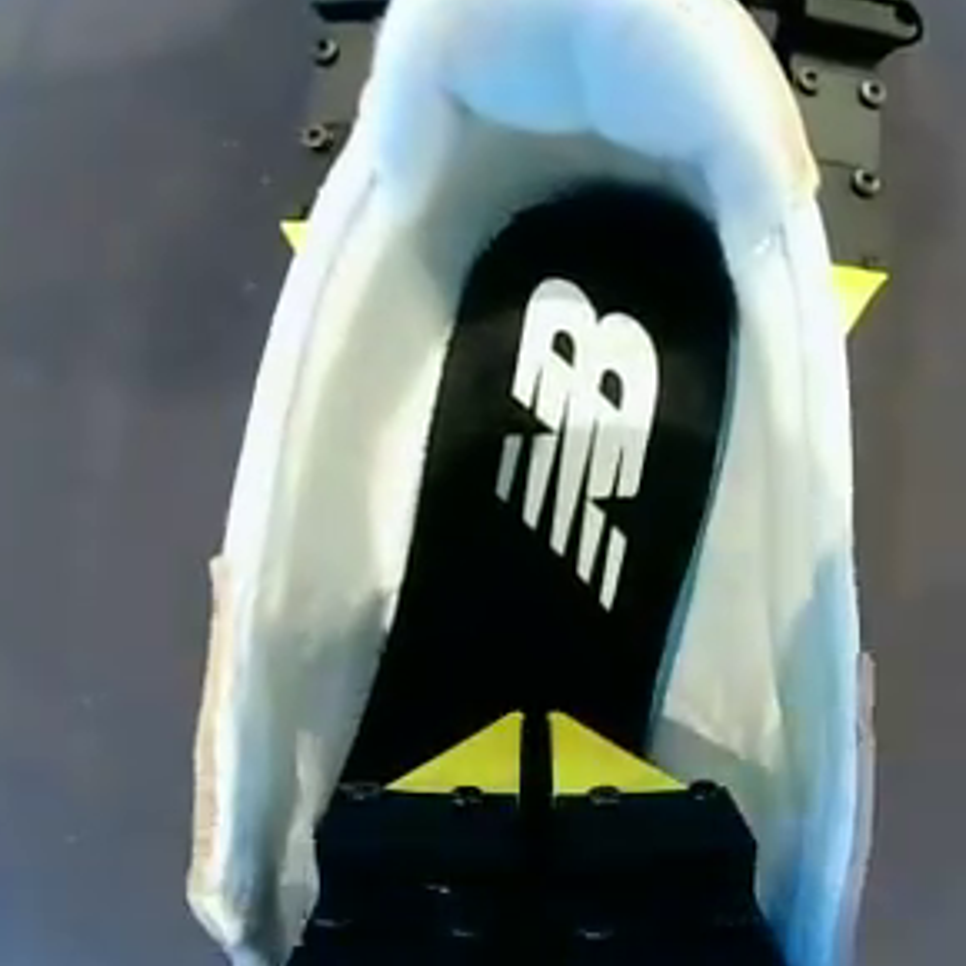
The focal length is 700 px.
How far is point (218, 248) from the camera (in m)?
0.19
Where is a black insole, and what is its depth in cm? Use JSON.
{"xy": [571, 454], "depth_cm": 13.2}
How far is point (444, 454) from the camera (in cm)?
13.4
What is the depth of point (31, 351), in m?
0.19
